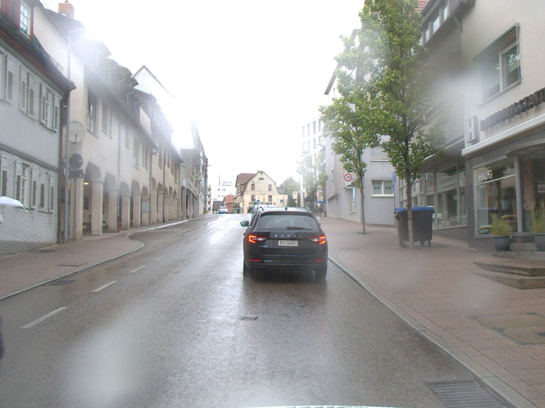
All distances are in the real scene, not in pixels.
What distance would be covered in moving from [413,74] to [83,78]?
14.9 m

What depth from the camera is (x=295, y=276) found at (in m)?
10.6

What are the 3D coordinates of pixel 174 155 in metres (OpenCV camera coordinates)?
(-10.01, -4.78, 57.30)

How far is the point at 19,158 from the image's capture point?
1818 centimetres

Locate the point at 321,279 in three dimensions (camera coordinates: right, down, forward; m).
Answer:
(0.94, 1.40, 10.69)

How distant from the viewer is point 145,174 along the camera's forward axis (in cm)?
4076

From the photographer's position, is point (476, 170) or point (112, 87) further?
point (112, 87)

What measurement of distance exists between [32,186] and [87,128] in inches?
282

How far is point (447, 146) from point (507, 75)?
4.61 meters

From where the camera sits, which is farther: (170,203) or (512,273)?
(170,203)

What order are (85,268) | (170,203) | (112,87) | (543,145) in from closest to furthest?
(543,145) → (85,268) → (112,87) → (170,203)

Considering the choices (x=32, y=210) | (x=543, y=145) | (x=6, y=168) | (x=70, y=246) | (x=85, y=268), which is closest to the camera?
(x=543, y=145)

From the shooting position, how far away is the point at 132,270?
45.1 feet

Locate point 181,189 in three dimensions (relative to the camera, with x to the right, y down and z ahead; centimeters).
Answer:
(-993, -157, 6112)

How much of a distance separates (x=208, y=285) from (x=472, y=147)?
10479mm

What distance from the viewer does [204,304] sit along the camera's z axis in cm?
864

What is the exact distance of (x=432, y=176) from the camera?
26600 mm

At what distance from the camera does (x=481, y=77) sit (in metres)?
16.9

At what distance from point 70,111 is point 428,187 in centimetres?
1690

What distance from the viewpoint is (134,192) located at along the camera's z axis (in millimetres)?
38919

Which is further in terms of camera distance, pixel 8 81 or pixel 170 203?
pixel 170 203

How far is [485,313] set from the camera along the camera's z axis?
293 inches

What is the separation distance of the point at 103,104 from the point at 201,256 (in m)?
15.1
